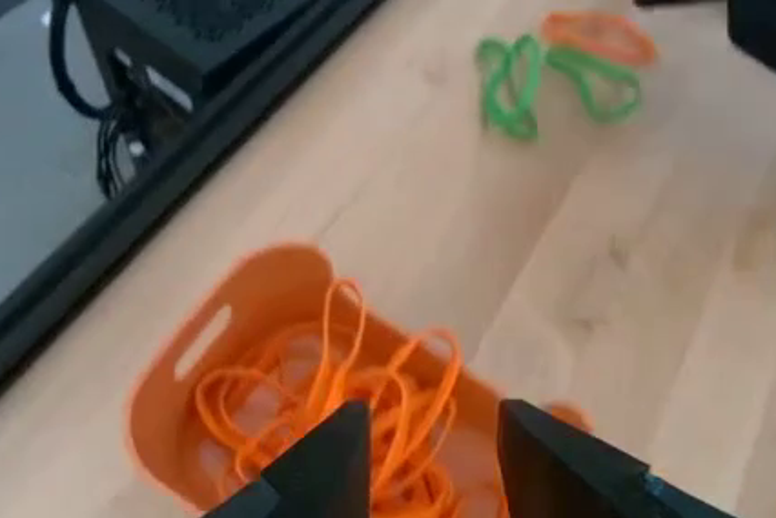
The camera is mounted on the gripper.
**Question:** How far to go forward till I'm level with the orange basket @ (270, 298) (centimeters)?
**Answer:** For the fingertips to be even with the orange basket @ (270, 298), the arm must advance 13.4 centimeters.

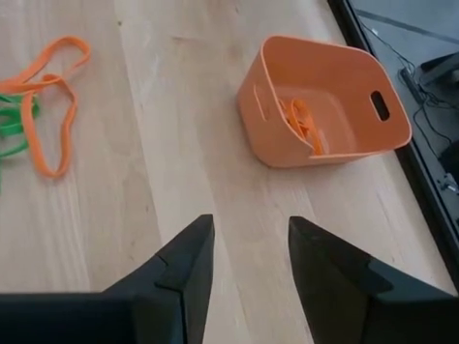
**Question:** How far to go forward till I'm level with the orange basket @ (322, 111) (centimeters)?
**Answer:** For the fingertips to be even with the orange basket @ (322, 111), the arm must advance 23.9 centimeters.

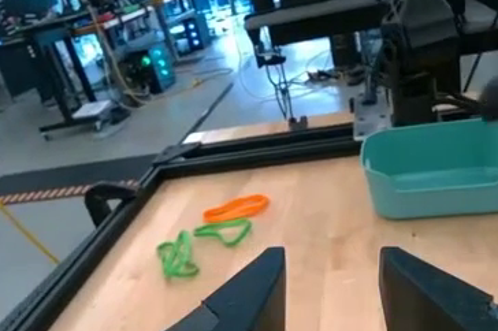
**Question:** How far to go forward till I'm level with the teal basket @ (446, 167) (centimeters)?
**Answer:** For the fingertips to be even with the teal basket @ (446, 167), the arm must advance 36.7 centimeters.

